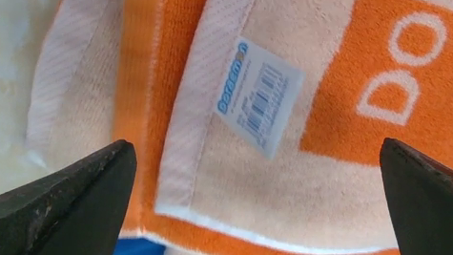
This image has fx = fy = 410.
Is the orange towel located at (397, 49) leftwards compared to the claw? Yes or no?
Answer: no
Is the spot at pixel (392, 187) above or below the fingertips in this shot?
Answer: In the shot, the spot at pixel (392, 187) is below the fingertips.
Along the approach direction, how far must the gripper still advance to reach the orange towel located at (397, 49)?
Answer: Looks like 1.7 inches.
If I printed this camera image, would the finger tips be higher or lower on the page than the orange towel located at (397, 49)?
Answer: In the camera image, the finger tips appear lower than the orange towel located at (397, 49).
